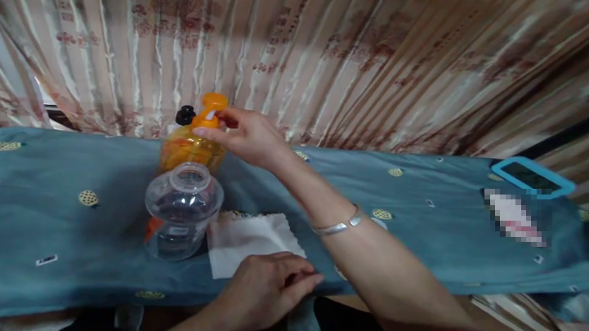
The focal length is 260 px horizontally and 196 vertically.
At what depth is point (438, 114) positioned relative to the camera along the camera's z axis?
128.3 cm

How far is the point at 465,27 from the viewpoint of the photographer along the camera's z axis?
36.73 inches

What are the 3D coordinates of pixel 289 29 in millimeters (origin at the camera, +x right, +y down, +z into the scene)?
(-8, -519, 702)

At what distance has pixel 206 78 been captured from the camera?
77.9 centimetres

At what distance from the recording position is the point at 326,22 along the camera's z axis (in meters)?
0.744

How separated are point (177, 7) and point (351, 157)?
0.685 meters

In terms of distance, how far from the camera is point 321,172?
2.089ft

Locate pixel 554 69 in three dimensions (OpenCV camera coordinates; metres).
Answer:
(0.919, -0.480, 1.152)

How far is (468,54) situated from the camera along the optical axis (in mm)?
1063

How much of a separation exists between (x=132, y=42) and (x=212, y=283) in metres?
0.802

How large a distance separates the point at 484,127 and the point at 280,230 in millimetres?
1291

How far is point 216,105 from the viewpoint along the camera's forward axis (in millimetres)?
263

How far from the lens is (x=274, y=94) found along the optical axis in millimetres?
909

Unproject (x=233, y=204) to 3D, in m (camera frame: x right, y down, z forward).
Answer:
(-0.115, 0.097, 0.494)

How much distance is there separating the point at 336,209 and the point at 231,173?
0.284 m

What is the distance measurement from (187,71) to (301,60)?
384 mm

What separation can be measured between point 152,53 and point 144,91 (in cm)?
19.4

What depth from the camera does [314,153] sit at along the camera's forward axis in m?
0.672
